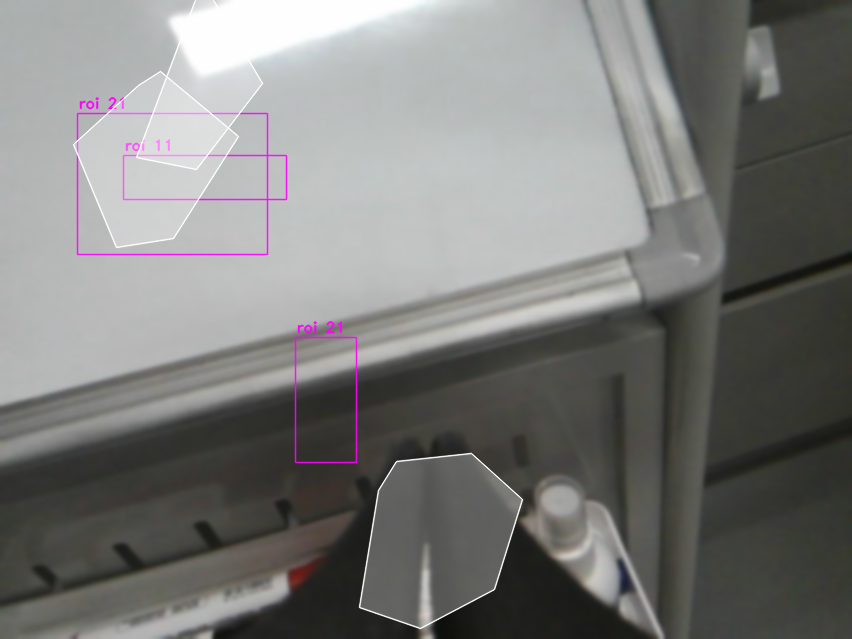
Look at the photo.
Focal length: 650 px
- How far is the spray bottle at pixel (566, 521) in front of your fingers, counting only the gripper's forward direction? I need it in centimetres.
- 9.9 cm
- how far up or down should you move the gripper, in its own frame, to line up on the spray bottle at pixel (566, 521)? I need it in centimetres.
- 8.8 cm down
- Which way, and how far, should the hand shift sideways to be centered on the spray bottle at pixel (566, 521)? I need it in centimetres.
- 5.1 cm to the right
